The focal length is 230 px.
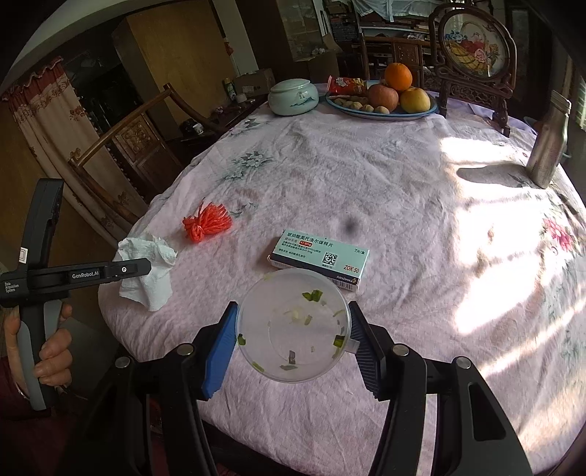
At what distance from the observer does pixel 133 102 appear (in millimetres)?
2201

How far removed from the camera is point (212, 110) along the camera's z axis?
73.81 inches

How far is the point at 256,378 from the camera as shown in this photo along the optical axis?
0.612 ft

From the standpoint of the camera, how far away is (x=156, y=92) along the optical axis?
1.290 m

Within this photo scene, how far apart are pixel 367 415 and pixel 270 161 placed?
41.0 centimetres

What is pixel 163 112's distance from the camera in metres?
1.498

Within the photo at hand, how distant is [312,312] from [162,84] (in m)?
2.147

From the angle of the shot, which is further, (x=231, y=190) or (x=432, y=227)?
(x=231, y=190)

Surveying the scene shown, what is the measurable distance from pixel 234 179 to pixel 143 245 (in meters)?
0.225

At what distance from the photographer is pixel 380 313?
0.201 m

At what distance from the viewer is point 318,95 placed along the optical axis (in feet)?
1.819

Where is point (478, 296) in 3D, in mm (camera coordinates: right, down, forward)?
(200, 52, 181)

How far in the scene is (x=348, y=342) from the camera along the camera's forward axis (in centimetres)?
9.8

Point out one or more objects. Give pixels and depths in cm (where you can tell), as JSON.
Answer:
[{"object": "steel bottle", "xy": [548, 147]}, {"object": "pale ceramic jar", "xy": [292, 97], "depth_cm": 47.8}, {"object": "fruit plate", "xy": [390, 116], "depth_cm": 40.4}, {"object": "framed ornament", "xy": [473, 51]}, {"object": "clear plastic lid", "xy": [293, 326]}]

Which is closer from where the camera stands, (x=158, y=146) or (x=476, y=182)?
(x=476, y=182)

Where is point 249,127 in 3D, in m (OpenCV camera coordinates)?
(-0.117, -0.316, 0.514)

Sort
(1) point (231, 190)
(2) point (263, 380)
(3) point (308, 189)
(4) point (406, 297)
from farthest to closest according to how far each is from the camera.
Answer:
(1) point (231, 190)
(3) point (308, 189)
(4) point (406, 297)
(2) point (263, 380)

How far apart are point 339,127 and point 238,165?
23.2 centimetres
